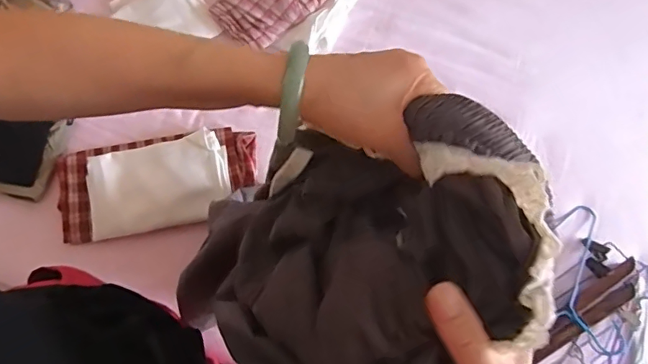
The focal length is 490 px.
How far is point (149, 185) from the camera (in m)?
0.89
